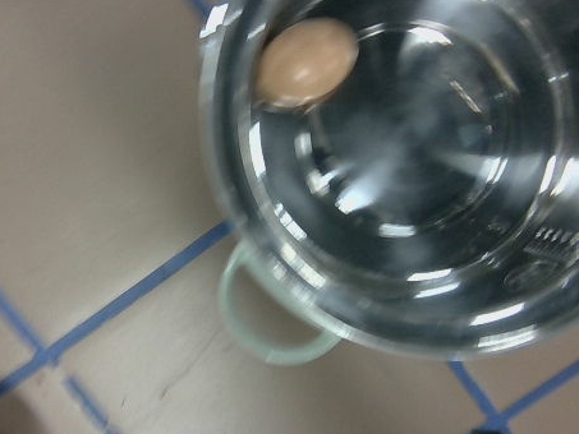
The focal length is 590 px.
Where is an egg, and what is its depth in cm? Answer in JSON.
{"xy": [309, 59], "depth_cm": 33.9}
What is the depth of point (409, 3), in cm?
35.8
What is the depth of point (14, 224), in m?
0.418
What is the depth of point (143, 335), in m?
0.430
